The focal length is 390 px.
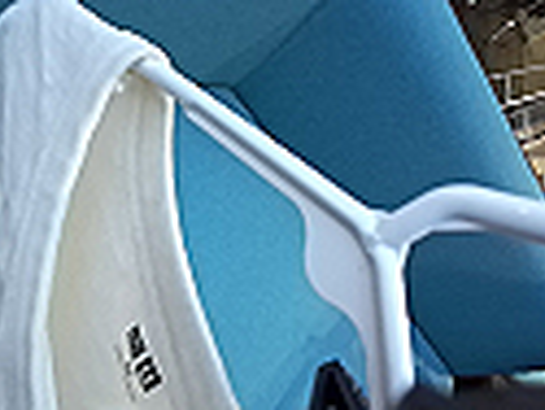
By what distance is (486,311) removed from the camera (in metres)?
0.74

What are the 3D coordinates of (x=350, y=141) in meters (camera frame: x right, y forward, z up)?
(0.134, 0.664, 0.107)

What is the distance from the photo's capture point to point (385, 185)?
67.9 cm

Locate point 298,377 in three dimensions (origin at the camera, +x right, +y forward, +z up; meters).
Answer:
(0.042, 0.607, -0.272)

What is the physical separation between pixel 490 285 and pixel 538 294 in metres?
0.08

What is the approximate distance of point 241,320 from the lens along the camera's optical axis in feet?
1.85

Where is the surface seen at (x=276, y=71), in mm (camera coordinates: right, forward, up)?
(8, 655, 221)

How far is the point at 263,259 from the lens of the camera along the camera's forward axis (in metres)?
0.62

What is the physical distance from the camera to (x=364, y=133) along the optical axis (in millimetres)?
646

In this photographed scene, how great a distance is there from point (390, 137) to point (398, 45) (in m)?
0.14

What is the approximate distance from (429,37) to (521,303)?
0.51 meters

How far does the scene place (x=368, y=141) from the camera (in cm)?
65.1

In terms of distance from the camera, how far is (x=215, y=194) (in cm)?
59.6

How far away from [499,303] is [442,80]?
0.44 m

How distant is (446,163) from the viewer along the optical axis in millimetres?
615

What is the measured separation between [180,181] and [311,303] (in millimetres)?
302

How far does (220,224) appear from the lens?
587 mm

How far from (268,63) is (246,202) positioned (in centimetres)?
23.4
